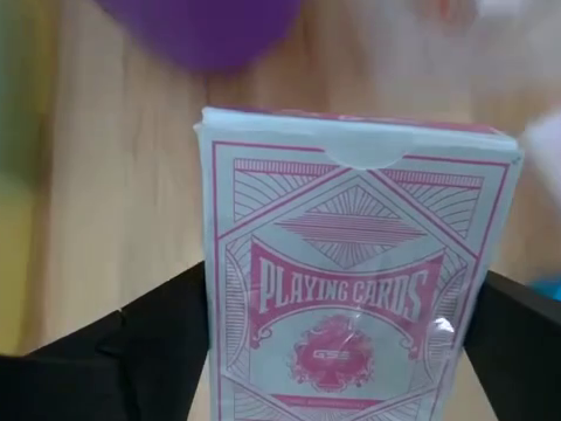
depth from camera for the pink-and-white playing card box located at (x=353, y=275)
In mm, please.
89 mm

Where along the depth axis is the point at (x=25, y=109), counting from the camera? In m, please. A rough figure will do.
0.24 m

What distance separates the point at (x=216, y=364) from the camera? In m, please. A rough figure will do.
0.10 m

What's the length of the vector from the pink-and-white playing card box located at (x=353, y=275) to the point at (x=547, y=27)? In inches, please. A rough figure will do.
10 in

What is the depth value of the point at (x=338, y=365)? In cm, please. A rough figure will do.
10 cm

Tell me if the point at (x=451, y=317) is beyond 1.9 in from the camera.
yes

